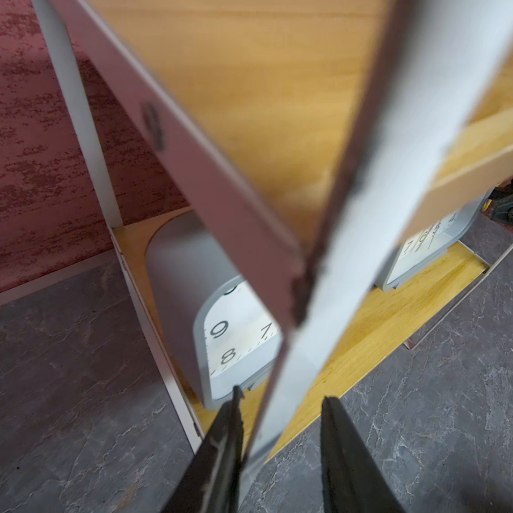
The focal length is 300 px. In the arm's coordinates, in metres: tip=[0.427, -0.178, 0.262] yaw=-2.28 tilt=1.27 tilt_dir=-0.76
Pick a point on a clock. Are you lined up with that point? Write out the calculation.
Clock: pixel (220, 329)
Where the gripper would land if lowered straight down: below the picture
Gap right in the picture ~ -0.025 m
Gap up in the picture ~ 0.039 m
Picture right, in the arm's axes = (cos(yaw), sin(yaw)) = (cos(-2.28), sin(-2.28)) = (-0.651, -0.759)
Picture up, in the arm's axes = (-sin(yaw), cos(yaw)) = (0.759, -0.651)
Move = gap right * picture right + gap up * picture up = -0.025 * (-0.651, -0.759) + 0.039 * (0.759, -0.651) = (0.046, -0.006) m
New position = tip + move = (0.427, -0.178) + (0.046, -0.006) = (0.473, -0.184) m
Length of the move = sqrt(0.046**2 + (-0.006)**2) = 0.046 m
Lined up (within 0.02 m)? 0.046 >= 0.02, so no
